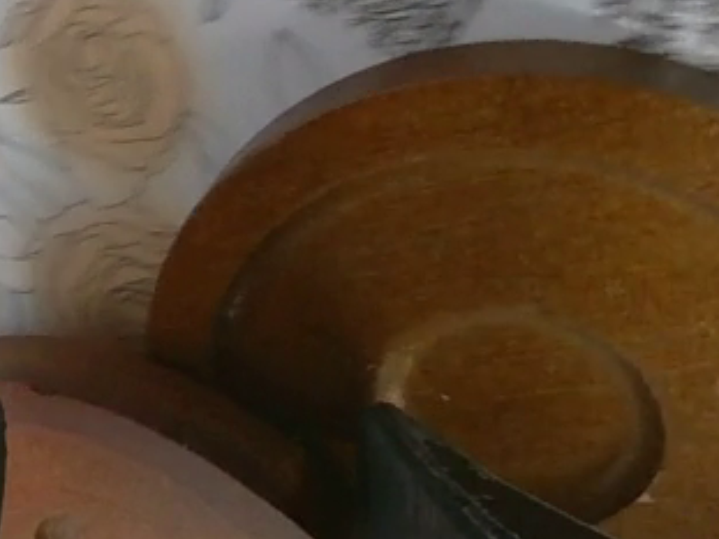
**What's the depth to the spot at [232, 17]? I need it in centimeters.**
The camera is 13.3 centimeters from the spot at [232, 17].

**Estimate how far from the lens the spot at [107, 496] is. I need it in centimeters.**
Estimated at 16.7 centimeters.

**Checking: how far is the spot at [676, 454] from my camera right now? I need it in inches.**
Around 5.7 inches.

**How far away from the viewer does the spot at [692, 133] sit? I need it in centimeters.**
About 11.9 centimeters.

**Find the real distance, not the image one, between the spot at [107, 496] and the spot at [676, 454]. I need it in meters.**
Around 0.090 meters, point to point.

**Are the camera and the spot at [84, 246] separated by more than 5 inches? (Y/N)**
Y.

